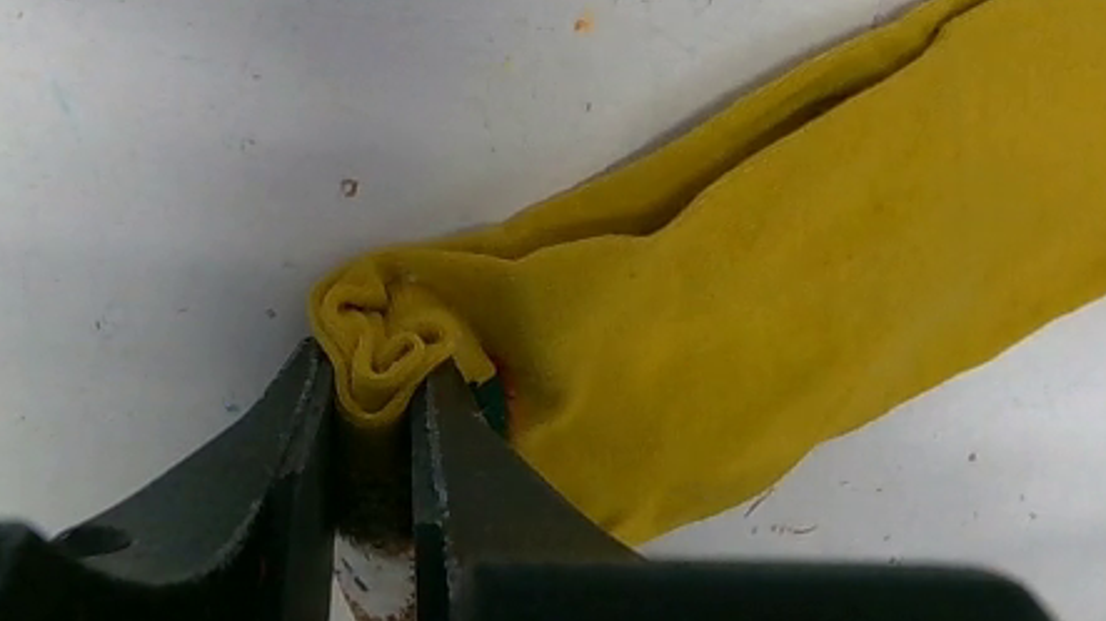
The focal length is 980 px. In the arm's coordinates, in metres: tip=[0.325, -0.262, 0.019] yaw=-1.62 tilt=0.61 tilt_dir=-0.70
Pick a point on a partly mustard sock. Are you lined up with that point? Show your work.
Partly mustard sock: at (999, 155)
Where the gripper would land if it went straight down: (382, 364)
Gap right in the picture ~ 0.128 m
Gap up in the picture ~ 0.018 m
Picture right, in the arm's axes = (cos(yaw), sin(yaw)) = (cos(-1.62), sin(-1.62)) = (-0.049, -0.999)
Picture up, in the arm's axes = (-sin(yaw), cos(yaw)) = (0.999, -0.049)
Move = gap right * picture right + gap up * picture up = 0.128 * (-0.049, -0.999) + 0.018 * (0.999, -0.049) = (0.012, -0.129) m
New position = tip + move = (0.325, -0.262) + (0.012, -0.129) = (0.337, -0.391) m
Distance to move = sqrt(0.012**2 + (-0.129)**2) = 0.130 m
Lined up (within 0.02 m)? 0.130 >= 0.02, so no
